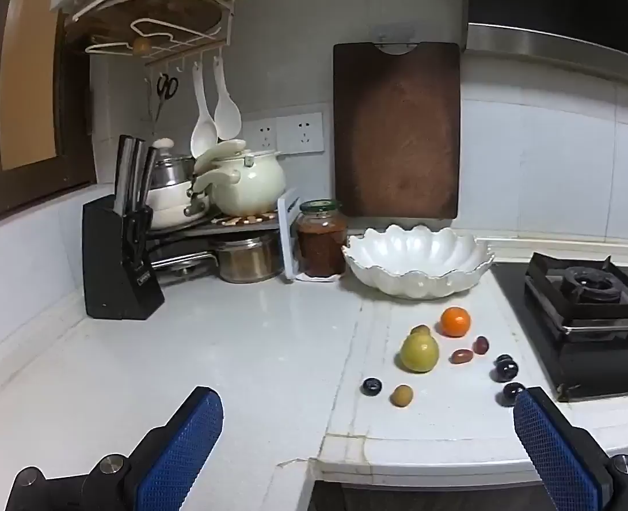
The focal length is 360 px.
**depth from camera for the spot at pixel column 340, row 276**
The depth is 71.2 cm.

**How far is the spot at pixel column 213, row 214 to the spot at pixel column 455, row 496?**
They're about 68.3 cm apart.

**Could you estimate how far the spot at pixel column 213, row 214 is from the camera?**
Maybe 75.1 cm.

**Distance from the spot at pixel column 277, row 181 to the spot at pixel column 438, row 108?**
I get 37.0 cm.

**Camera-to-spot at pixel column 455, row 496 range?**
The spot at pixel column 455, row 496 sits about 30.0 cm away.

